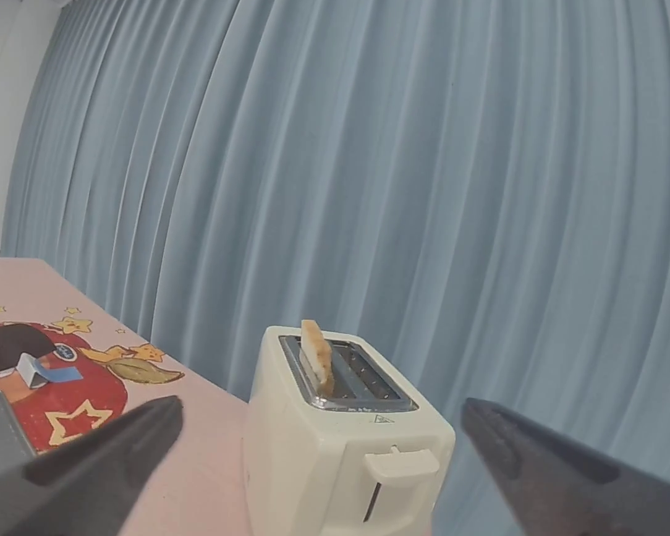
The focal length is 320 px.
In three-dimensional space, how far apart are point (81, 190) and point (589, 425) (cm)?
Around 252.9 cm

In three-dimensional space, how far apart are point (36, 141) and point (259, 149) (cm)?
Around 261.7 cm

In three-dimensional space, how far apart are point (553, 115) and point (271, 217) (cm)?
Around 87.7 cm

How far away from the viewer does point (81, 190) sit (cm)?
Around 157.6 cm

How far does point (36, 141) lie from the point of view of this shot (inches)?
Around 79.5 in

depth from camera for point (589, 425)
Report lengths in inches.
Around 26.6 in

